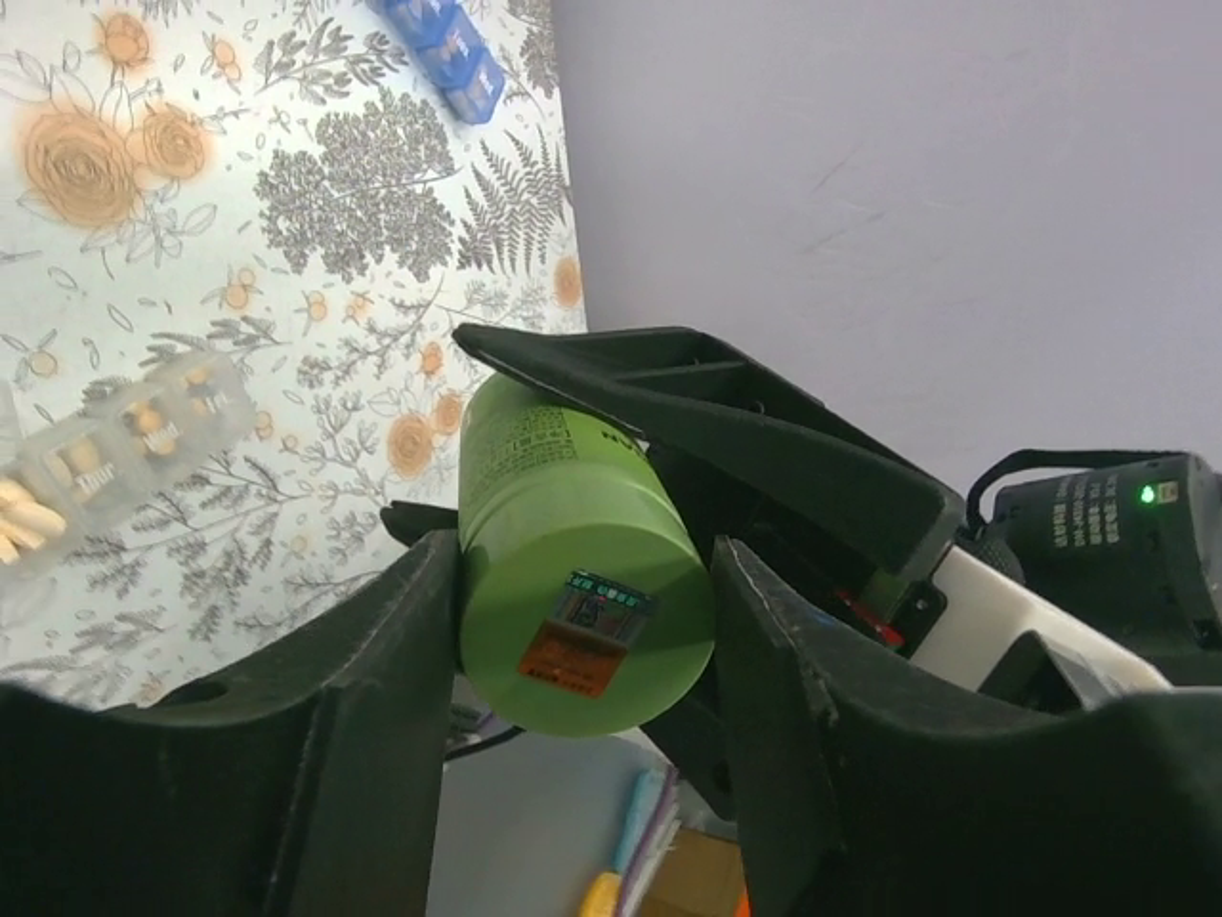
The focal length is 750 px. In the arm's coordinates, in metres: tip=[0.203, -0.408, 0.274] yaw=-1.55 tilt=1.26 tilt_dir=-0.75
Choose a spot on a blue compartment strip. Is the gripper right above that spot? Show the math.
Blue compartment strip: pixel (443, 42)
Where the gripper would land: (589, 555)
Offset right in the image ≈ 0.239 m (as if seen from straight overhead; perspective puts the point's pixel left of the landing spot)
Offset up in the image ≈ 0.224 m
Image right, in the arm's axes = (cos(yaw), sin(yaw)) = (cos(-1.55), sin(-1.55)) = (0.021, -1.000)
Image up, in the arm's axes = (-sin(yaw), cos(yaw)) = (1.000, 0.021)
Move = offset right * image right + offset up * image up = 0.239 * (0.021, -1.000) + 0.224 * (1.000, 0.021) = (0.229, -0.234) m
Target = tip + move = (0.203, -0.408) + (0.229, -0.234) = (0.432, -0.642) m
Length of the move = sqrt(0.229^2 + (-0.234)^2) = 0.327 m
Lined up (within 0.02 m)? 0.327 >= 0.02, so no
